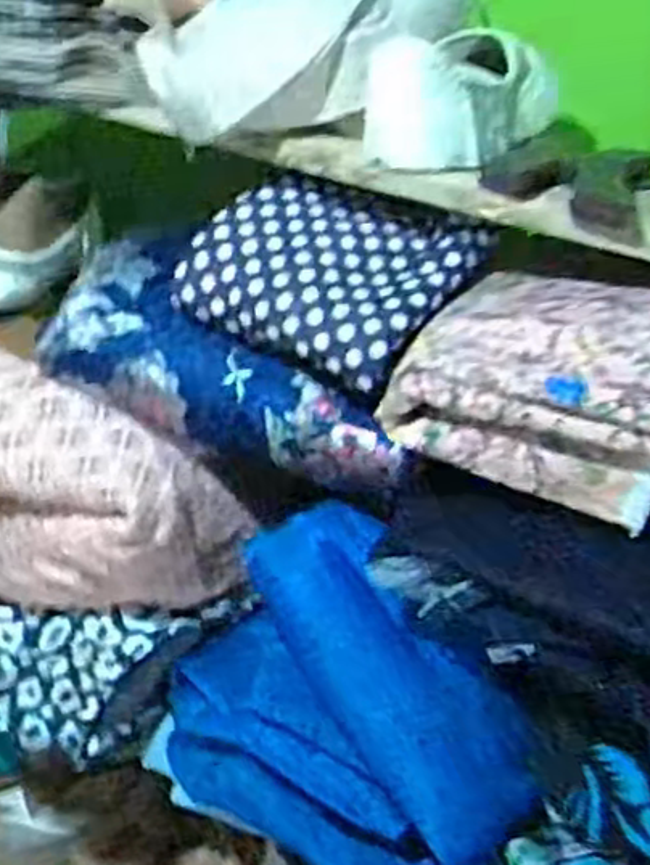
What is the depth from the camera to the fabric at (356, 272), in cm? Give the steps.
Opposite edges: (212, 214), (432, 317)
Physical size across the view ~ 16.7 cm
Size in pixels = sqrt((432 - 212)**2 + (317 - 214)**2) = 243 px
Focal length ~ 1100 px
Distance from the camera = focal length * physical size / size in pixels = 1100 * 16.7 / 243 = 75.6 cm
